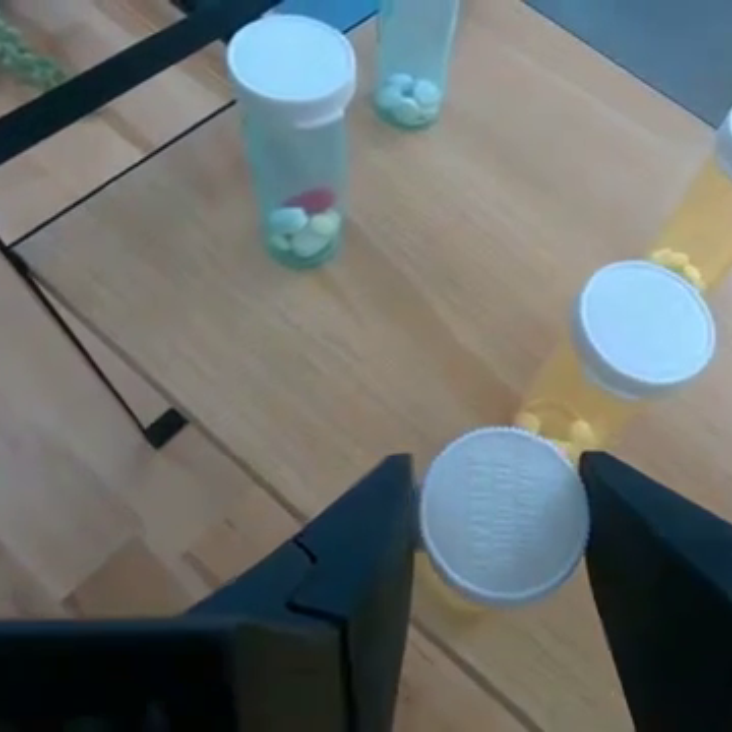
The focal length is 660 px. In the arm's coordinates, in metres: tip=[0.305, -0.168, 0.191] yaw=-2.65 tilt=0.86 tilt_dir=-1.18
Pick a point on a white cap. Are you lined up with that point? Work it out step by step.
White cap: at (505, 505)
Spot straight below the gripper: (508, 479)
Gap right in the picture: about -0.002 m
Gap up in the picture: about -0.007 m
Picture right, in the arm's axes = (cos(yaw), sin(yaw)) = (cos(-2.65), sin(-2.65)) = (-0.882, -0.472)
Picture up, in the arm's axes = (-sin(yaw), cos(yaw)) = (0.472, -0.882)
Move = gap right * picture right + gap up * picture up = -0.002 * (-0.882, -0.472) + (-0.007) * (0.472, -0.882) = (-0.002, 0.007) m
Goal = tip + move = (0.305, -0.168) + (-0.002, 0.007) = (0.303, -0.161) m
Distance to move = sqrt((-0.002)^2 + 0.007^2) = 0.007 m
Lined up (within 0.02 m)? 0.007 < 0.02, so yes
